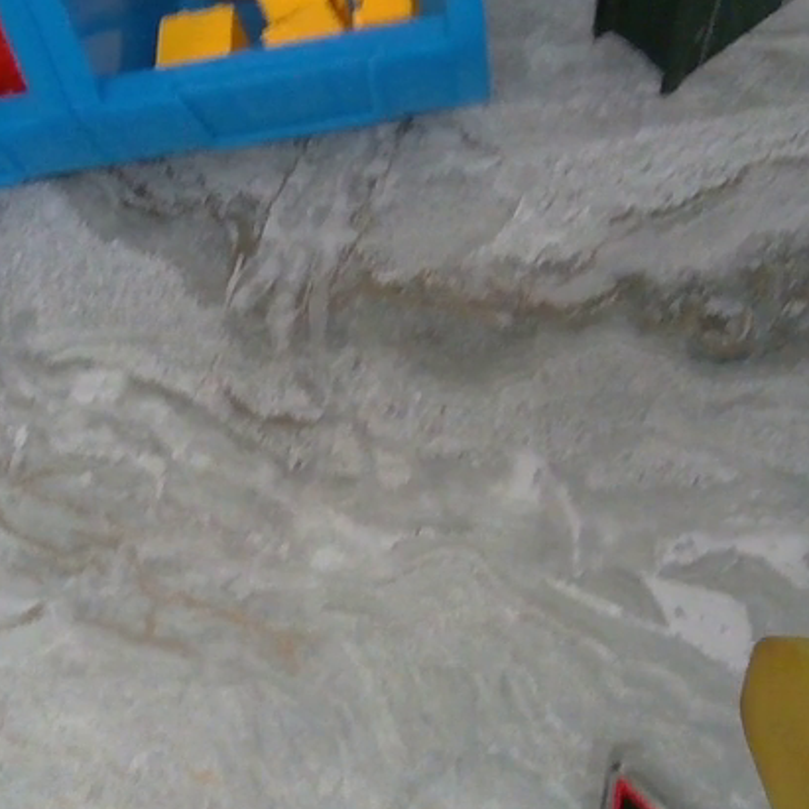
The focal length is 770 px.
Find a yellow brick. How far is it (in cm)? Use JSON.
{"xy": [195, 34], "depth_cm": 31.0}
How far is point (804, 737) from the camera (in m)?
0.083
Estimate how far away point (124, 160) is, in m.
0.311
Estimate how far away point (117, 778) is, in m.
0.257
